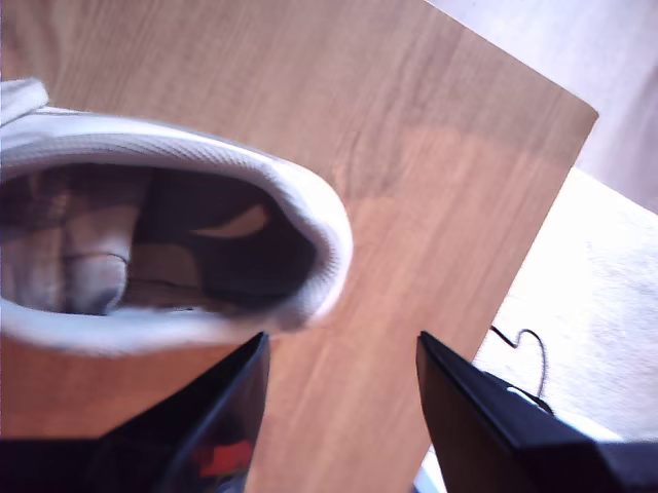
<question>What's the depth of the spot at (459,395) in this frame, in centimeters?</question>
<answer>9.8</answer>
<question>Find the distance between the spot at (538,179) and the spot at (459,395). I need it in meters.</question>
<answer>0.209</answer>
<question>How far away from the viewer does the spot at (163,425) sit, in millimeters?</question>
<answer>83</answer>
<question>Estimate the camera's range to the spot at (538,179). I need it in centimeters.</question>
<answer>27.2</answer>
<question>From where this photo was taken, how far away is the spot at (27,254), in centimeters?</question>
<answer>20.9</answer>
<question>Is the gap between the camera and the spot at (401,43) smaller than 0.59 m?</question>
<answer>yes</answer>
